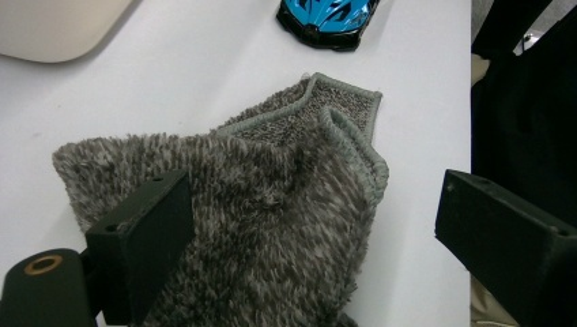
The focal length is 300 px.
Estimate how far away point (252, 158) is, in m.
0.131
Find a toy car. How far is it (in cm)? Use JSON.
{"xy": [327, 23], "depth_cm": 20.8}
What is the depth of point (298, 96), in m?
0.177
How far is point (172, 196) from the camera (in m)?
0.081
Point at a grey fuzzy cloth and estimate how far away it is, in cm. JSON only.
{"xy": [287, 169], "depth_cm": 14.1}
